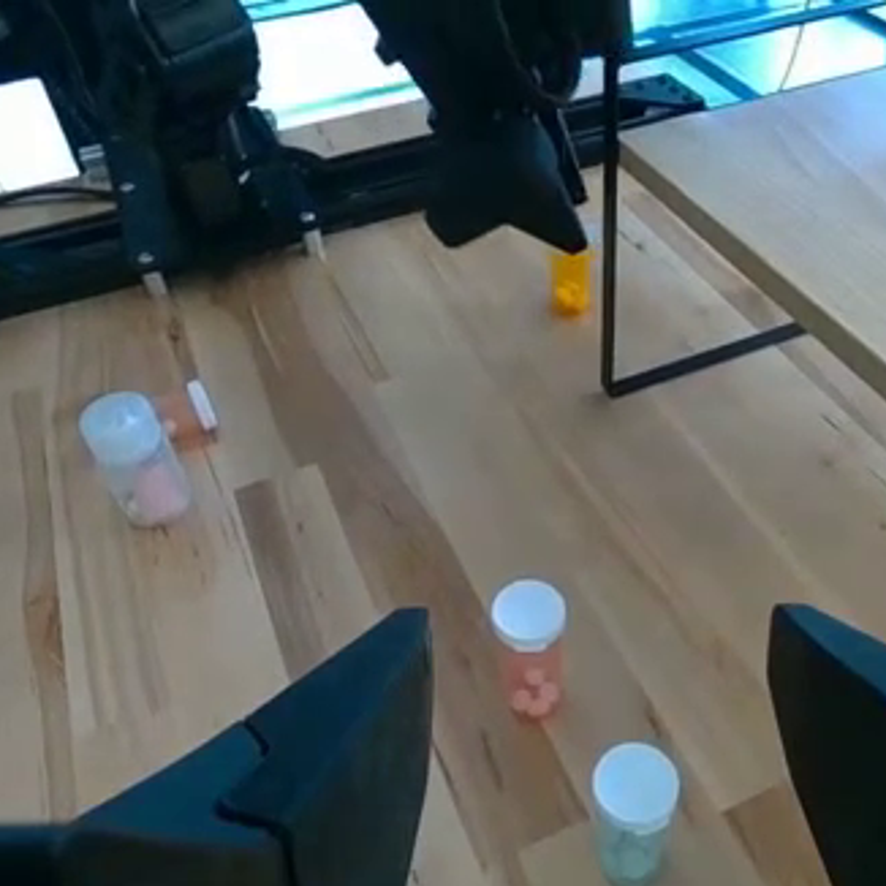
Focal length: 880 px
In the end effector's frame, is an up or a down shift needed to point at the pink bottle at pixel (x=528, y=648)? down
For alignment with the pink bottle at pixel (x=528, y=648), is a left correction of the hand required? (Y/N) Y
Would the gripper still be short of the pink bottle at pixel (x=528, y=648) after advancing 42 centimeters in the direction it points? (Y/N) N
